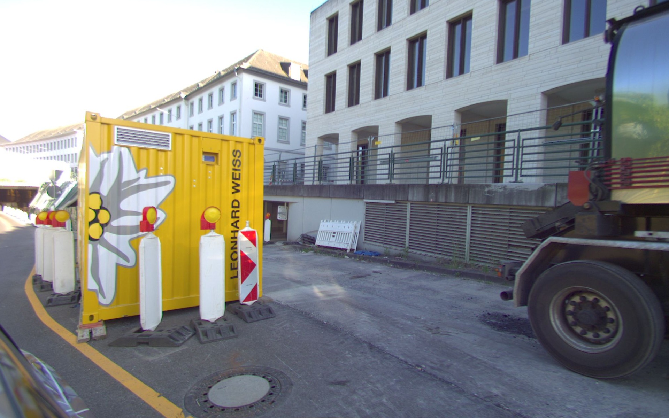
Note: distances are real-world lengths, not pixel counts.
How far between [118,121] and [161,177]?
0.84 meters

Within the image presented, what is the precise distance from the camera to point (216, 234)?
4329mm

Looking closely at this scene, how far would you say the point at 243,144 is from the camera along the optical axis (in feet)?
18.0

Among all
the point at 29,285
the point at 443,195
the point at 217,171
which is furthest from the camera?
the point at 443,195

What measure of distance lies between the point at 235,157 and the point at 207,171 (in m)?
0.46

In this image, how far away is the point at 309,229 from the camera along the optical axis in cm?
1485

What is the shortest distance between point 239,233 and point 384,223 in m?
6.84

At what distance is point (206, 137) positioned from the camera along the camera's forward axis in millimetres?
5123

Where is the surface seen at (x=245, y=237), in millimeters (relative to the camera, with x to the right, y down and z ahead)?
(-1189, 402, 4936)

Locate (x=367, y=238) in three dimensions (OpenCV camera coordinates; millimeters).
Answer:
(1320, 1021, 12011)

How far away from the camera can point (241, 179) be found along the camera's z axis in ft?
18.0

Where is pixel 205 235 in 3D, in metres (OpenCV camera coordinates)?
(-1.52, 0.33, 4.27)

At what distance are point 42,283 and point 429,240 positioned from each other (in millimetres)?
9048

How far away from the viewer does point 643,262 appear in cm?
337

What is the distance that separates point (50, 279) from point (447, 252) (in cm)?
915

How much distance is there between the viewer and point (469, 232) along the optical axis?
881 centimetres

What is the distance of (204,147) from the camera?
5090 millimetres

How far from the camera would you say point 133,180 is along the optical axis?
4554 mm

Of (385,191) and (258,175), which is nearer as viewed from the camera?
(258,175)

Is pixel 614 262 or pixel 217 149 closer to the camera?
pixel 614 262

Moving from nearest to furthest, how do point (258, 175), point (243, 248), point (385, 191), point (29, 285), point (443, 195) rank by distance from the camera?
1. point (243, 248)
2. point (258, 175)
3. point (29, 285)
4. point (443, 195)
5. point (385, 191)

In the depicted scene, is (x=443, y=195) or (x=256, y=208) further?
(x=443, y=195)

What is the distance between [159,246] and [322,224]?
982cm
